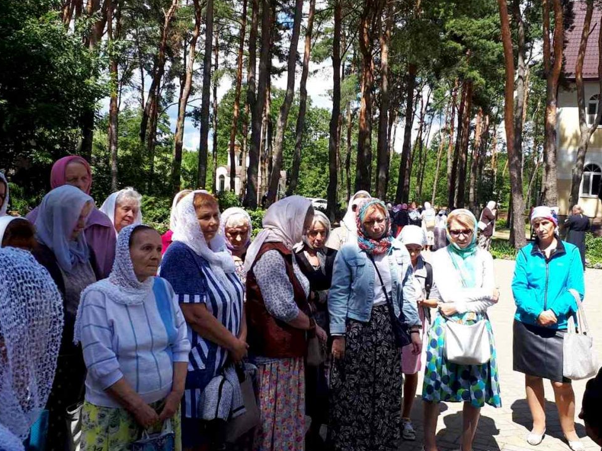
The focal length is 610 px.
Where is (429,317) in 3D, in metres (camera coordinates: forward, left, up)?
(6.16, -1.31, -0.95)

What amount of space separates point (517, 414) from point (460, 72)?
23.5m

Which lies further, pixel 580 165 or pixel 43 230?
pixel 580 165

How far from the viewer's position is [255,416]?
388cm

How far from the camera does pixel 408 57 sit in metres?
24.1

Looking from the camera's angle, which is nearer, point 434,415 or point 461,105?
point 434,415

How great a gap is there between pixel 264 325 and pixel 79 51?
13340mm

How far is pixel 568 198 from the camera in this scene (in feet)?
102

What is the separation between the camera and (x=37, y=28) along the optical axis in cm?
1424

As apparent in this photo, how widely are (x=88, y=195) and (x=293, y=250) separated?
55.0 inches

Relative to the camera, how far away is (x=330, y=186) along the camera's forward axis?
25.9 m

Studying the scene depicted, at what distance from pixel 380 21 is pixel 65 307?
2264 centimetres

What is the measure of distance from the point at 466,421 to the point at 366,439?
84cm

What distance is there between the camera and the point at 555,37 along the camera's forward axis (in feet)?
64.3

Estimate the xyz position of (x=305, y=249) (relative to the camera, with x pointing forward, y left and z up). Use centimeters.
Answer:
(465, -4, -18)

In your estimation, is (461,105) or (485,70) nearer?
(485,70)

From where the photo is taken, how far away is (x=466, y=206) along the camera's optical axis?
41099 mm

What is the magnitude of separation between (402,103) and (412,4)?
52.7 ft

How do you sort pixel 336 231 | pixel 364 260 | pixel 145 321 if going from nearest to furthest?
pixel 145 321
pixel 364 260
pixel 336 231

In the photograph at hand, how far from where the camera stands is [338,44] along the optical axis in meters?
24.2

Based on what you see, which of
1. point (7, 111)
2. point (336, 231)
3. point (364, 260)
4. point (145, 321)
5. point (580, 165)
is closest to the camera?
point (145, 321)

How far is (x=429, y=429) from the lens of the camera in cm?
469

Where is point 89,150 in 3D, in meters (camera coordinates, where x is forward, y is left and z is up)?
(18.80, 6.44, 2.29)
